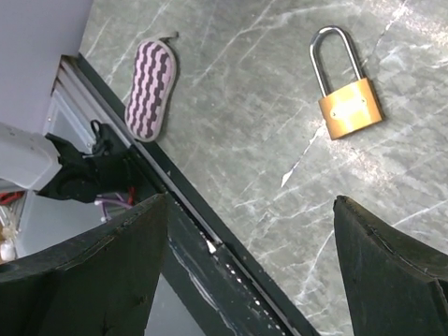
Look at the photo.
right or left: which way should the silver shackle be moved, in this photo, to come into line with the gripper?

left

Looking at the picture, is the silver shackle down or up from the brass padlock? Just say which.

up

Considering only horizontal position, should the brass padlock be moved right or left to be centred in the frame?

left

